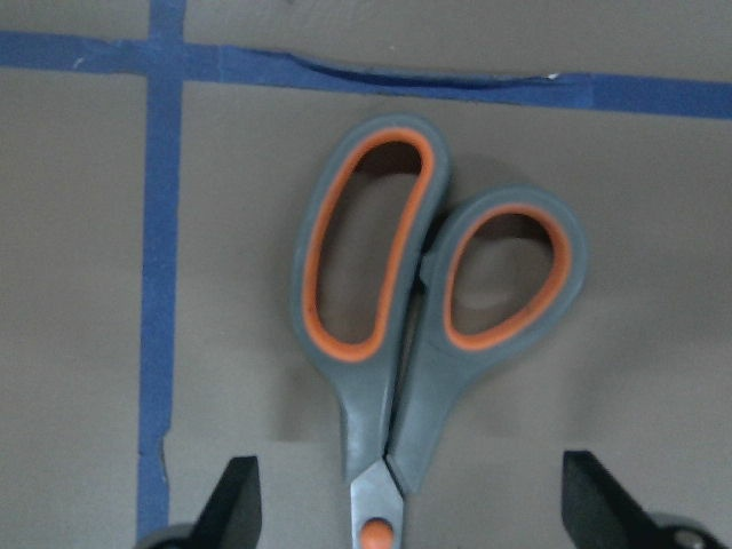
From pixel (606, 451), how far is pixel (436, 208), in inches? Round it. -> Looks like 4 in.
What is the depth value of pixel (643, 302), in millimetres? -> Looks like 155 mm.
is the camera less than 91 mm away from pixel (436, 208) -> no
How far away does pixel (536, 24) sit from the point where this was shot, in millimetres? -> About 146 mm from the camera.
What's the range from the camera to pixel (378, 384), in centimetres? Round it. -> 15 cm.
